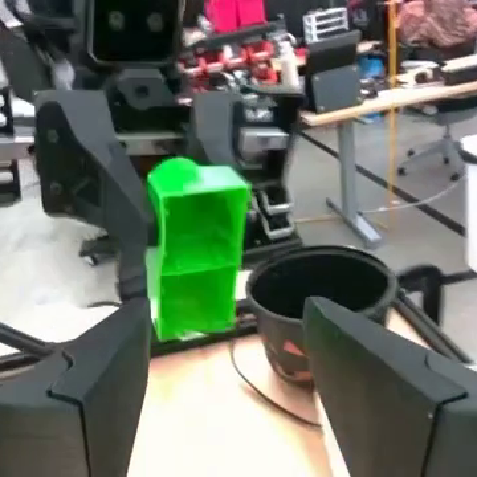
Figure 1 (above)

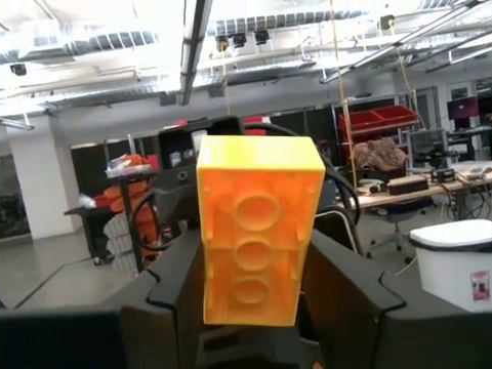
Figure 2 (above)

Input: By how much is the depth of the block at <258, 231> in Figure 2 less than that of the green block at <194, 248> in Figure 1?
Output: 2.4 inches
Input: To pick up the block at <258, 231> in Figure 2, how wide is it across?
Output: 1.2 inches
